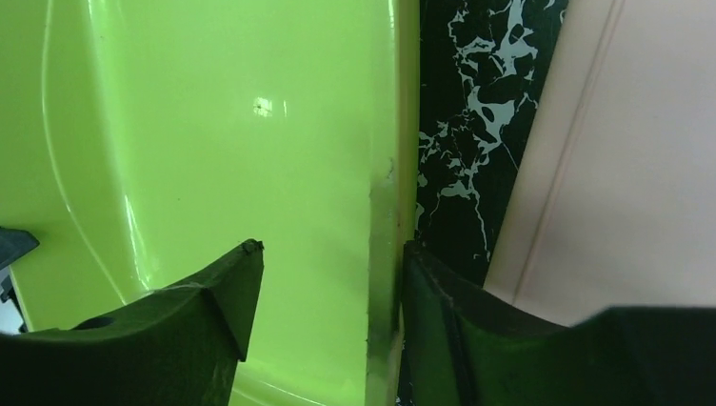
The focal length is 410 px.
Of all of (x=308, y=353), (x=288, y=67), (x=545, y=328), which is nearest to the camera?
(x=545, y=328)

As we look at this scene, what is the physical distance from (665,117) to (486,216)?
0.441ft

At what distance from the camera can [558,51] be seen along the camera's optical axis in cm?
13.3

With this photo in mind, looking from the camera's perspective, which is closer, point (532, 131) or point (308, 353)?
point (532, 131)

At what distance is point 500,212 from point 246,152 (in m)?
0.154

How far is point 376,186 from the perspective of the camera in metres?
0.123

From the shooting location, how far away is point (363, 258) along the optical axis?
8.85 inches

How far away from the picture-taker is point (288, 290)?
25.6cm

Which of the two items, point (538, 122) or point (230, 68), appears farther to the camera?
point (230, 68)

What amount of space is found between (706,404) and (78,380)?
0.063 metres

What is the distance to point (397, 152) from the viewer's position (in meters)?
0.120

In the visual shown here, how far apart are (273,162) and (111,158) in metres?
0.146

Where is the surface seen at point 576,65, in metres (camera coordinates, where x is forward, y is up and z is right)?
(0.129, 0.043, 0.068)

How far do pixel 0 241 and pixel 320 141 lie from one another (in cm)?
22.0

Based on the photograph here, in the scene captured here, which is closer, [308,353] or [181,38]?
[181,38]

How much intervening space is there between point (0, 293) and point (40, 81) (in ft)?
0.842

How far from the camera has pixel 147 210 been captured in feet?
0.994

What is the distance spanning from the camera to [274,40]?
0.212 meters

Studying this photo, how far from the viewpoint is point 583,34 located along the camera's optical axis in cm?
12.6

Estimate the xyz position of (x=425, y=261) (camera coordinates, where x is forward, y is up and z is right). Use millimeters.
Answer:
(117, -16, 19)

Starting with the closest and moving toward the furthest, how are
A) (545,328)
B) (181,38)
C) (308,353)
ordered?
1. (545,328)
2. (181,38)
3. (308,353)

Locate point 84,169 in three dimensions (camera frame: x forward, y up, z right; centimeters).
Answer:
(28.8, 2.4, -19.6)

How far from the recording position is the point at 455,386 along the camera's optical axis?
73 millimetres
